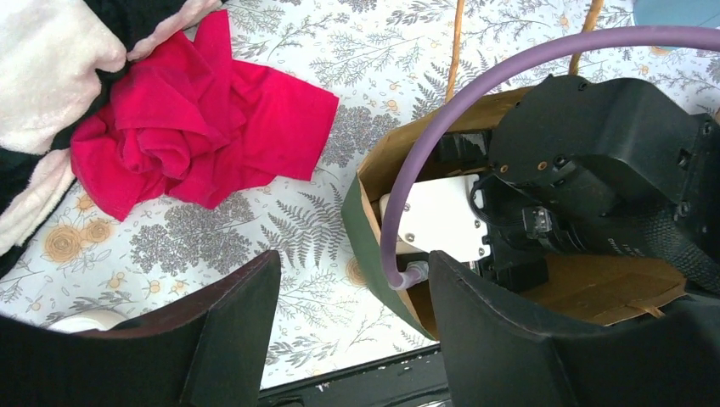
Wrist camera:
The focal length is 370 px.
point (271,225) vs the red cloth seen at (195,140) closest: The red cloth seen at (195,140).
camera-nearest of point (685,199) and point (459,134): Point (685,199).
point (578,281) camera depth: 0.279 metres.
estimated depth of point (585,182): 0.159 metres.
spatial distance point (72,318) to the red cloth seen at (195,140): 0.234 metres.
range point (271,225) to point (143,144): 0.168 metres.
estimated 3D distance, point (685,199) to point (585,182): 0.039 metres.
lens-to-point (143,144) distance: 0.375 metres.
